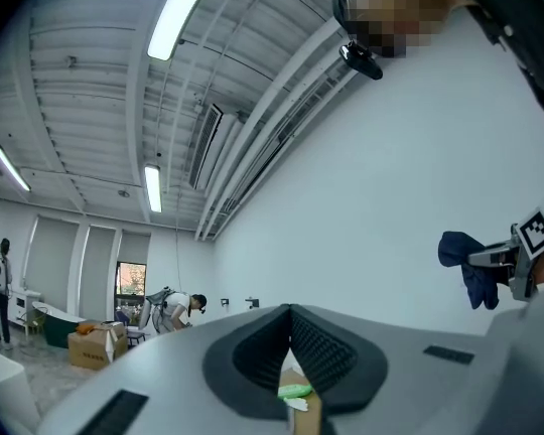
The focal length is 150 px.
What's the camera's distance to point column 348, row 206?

about 842 millimetres

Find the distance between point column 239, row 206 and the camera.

about 2480 millimetres

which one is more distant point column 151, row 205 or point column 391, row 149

point column 151, row 205

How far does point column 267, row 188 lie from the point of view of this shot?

about 1754 millimetres

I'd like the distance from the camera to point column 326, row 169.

about 1035 millimetres

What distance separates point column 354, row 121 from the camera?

about 881 millimetres

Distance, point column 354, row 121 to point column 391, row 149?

about 388 millimetres

